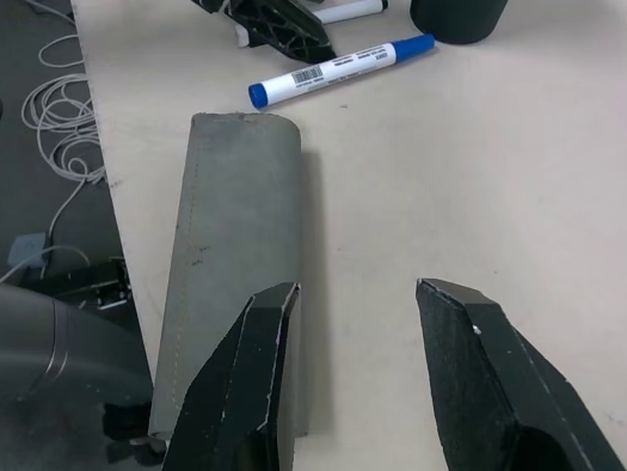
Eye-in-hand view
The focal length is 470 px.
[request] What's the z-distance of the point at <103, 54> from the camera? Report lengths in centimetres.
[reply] 27.3 cm
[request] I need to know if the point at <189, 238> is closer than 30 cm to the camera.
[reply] Yes
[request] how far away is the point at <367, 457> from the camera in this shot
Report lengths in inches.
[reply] 6.7 in
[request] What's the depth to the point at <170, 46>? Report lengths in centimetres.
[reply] 27.8 cm
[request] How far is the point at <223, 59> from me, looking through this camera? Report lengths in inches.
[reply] 10.8 in
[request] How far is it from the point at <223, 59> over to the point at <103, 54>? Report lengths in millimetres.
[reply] 71 mm
